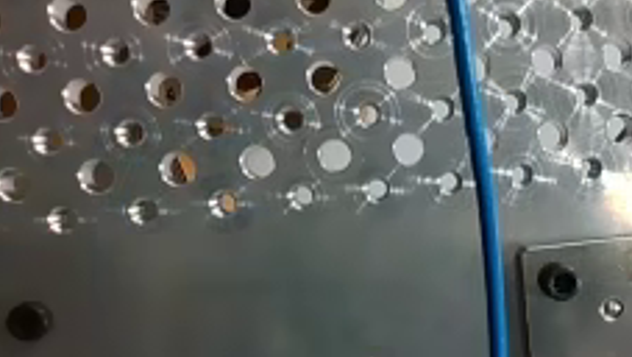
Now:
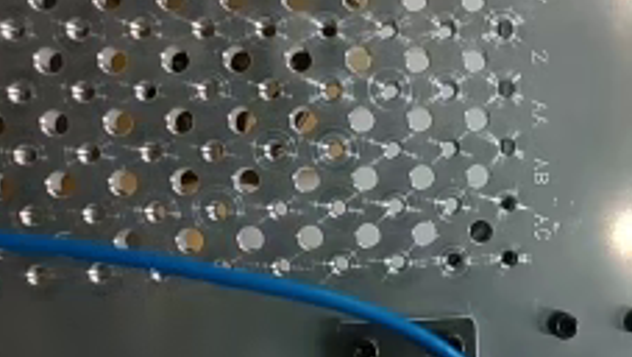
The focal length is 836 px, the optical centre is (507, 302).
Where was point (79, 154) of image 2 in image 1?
[185, 48]
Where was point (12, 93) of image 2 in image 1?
out of view
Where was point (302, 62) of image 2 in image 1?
out of view
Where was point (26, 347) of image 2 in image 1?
[136, 305]
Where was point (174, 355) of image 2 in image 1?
[321, 304]
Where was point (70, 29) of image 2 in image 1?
out of view
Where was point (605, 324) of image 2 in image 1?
out of view
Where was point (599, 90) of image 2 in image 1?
out of view
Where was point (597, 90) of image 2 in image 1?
out of view
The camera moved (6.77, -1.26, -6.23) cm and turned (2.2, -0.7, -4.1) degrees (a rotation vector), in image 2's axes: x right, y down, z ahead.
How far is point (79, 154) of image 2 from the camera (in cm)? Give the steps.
Match in image 1: (185, 48)
Lens distortion: small
Without the rotation = (185, 48) rotated by (-2.2, 0.7, 4.1) degrees = (218, 62)
Parallax in x = 218 − 79 = 139 px
Pixels from centre = 218 − 507 = -289 px
Depth = (focal length × move right − pixels from centre × move ahead) / parallax = (836 × 6.77 − (-289) × (-6.23)) / 139 = (5659.72 − 1800.47) / 139 = 3859.25 / 139 = 27.8 cm
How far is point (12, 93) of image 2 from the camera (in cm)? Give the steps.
Match in image 1: out of view, so can't triangulate
Estimated depth ≈ 27.6 cm
